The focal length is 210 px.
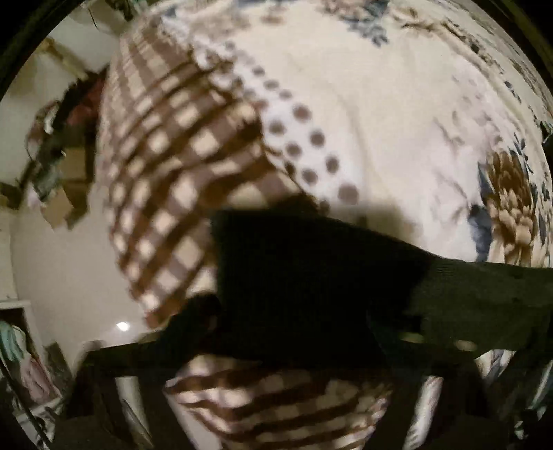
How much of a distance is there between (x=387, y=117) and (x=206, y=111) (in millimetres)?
120

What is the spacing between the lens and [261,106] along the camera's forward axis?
0.114 meters

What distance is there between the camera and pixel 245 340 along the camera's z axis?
0.348 ft

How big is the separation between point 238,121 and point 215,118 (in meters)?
0.017

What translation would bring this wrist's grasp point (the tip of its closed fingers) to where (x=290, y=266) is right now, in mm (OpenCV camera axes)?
(6, -18, -26)

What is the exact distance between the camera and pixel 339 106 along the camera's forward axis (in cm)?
10.9

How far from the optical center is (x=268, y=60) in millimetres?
114

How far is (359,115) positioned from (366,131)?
0.012 meters

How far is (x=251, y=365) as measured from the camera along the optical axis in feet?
0.351

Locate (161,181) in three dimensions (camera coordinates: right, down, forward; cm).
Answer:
(-7.3, -3.3, 11.5)

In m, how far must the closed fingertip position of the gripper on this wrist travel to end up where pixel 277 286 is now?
0.027

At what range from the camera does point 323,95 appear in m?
0.110

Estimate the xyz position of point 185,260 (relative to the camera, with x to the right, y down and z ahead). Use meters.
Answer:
(-0.053, 0.015, 0.112)

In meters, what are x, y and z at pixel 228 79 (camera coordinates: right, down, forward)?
(-0.035, -0.111, 0.118)

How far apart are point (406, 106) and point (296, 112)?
3.30 inches

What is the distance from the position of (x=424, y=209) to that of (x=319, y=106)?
0.295ft

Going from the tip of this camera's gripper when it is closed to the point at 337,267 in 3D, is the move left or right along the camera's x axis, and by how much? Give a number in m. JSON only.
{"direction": "right", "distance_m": 0.030}

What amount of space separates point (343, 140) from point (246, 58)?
0.331 ft

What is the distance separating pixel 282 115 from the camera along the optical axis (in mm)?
112

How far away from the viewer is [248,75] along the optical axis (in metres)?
0.116

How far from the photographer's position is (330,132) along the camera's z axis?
108 mm
